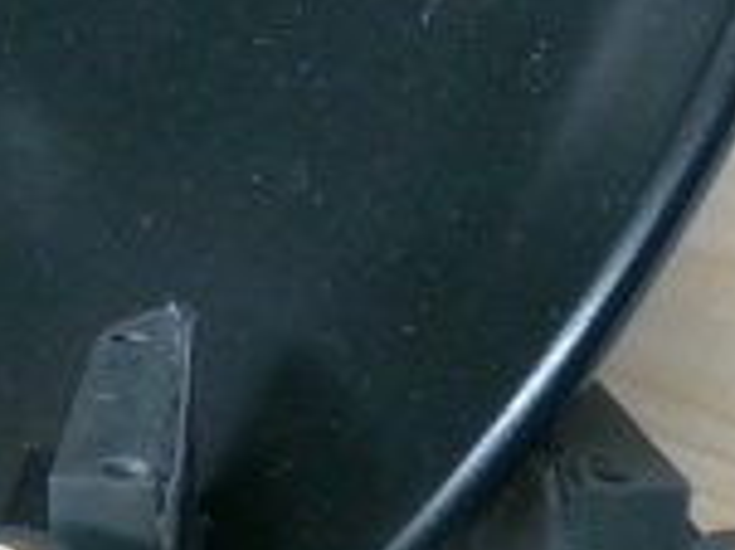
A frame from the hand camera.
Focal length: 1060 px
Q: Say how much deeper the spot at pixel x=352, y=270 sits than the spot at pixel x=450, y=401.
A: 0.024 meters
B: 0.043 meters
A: A: 0.024 meters
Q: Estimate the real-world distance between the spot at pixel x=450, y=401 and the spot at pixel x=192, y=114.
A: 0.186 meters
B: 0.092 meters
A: B: 0.092 meters
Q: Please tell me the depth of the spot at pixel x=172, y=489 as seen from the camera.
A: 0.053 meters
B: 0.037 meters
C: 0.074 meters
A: C: 0.074 meters
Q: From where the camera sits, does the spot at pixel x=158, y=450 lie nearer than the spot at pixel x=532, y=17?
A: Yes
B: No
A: A: Yes
